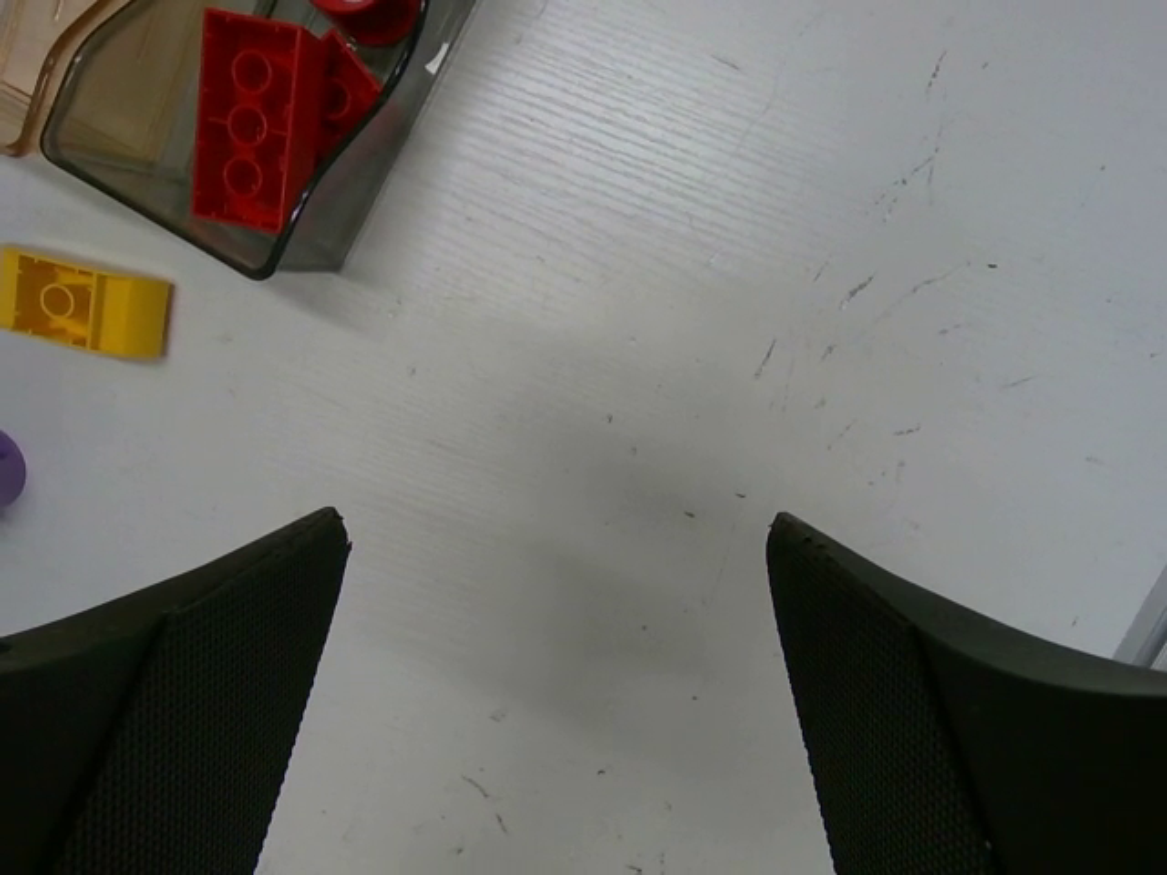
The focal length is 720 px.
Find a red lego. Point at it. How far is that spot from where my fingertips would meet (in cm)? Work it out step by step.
Where the fingertips would meet: pixel (553, 527), depth: about 14.9 cm
Red lego: pixel (261, 86), depth: about 22.5 cm
Forward = object depth - fingertip depth = 22.5 - 14.9 = 7.6 cm
Right of the fingertips: about -9.7 cm
Down from the fingertips: about -13.2 cm
Straight-line distance = sqrt(forward^2 + right^2 + down^2) = sqrt(7.6^2 + (-9.7)^2 + (-13.2)^2) = 18.1 cm
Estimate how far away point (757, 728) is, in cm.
31.4
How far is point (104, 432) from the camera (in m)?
0.301
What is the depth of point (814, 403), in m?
0.284
